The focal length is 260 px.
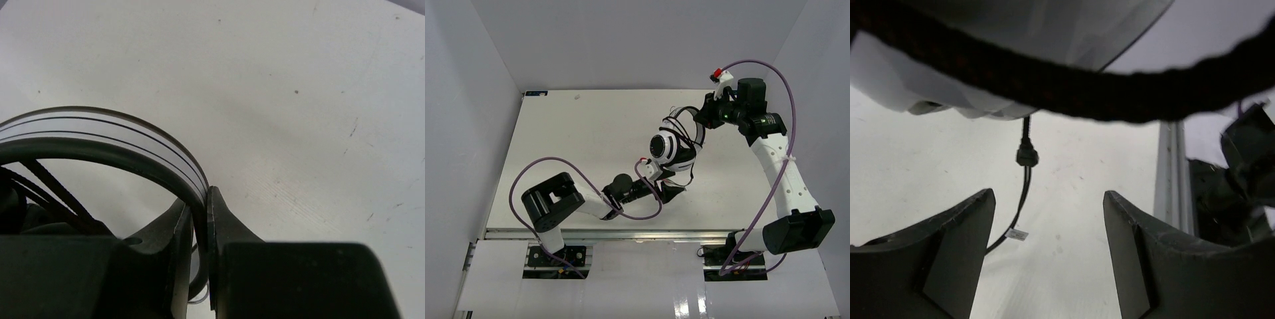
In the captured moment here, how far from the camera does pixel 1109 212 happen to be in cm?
12.6

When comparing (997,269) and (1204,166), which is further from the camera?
(1204,166)

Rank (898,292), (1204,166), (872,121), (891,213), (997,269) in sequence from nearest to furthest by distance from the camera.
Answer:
(898,292)
(997,269)
(891,213)
(872,121)
(1204,166)

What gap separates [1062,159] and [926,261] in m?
0.31

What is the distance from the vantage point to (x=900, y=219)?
0.28m

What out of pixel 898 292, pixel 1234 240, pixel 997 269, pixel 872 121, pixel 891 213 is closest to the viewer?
pixel 898 292

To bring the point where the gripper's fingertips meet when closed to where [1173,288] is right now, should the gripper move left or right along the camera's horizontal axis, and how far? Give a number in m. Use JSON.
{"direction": "right", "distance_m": 0.032}

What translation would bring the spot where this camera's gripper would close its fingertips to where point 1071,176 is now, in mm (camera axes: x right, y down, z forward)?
(26, 3, 212)

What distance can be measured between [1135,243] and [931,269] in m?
0.06

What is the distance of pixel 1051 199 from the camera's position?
1.083 ft

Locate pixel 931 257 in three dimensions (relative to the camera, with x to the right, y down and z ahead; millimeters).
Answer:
(-37, 28, 75)

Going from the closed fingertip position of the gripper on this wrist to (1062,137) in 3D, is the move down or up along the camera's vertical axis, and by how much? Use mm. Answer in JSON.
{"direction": "up", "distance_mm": 55}

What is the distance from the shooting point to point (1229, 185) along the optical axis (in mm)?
318

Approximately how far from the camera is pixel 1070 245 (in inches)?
11.38

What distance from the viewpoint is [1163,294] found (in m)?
0.07

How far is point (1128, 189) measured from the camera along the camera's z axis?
36.1cm

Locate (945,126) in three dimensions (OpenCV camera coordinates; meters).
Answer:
(-0.169, -0.054, 0.393)

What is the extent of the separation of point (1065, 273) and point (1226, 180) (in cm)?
23.1

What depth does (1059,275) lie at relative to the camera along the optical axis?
26.4 cm

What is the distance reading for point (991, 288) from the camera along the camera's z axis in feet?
0.81

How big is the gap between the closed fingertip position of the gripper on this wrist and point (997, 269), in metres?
0.15

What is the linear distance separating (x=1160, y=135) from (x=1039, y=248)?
307mm

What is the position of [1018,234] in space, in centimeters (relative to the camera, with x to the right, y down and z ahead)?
(-4.3, 8.0, 28.9)

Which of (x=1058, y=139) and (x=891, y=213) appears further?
(x=1058, y=139)

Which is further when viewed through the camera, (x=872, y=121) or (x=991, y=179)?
(x=872, y=121)

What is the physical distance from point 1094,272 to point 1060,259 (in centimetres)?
3.8

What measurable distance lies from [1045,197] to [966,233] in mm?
228
